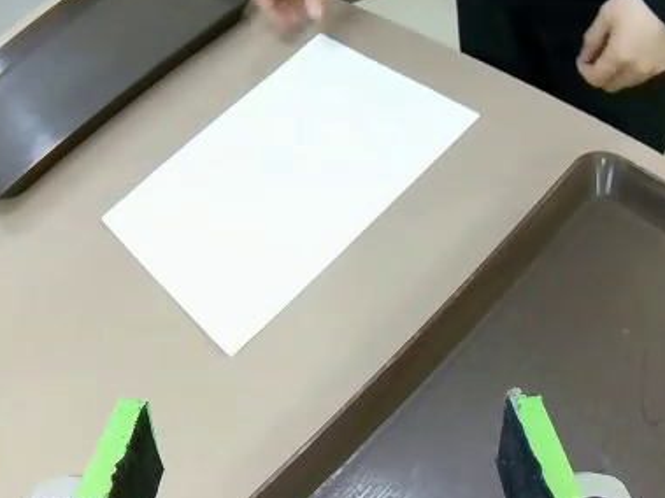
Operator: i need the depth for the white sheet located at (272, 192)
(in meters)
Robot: 0.55 m
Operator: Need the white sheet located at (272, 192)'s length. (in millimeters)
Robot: 293 mm
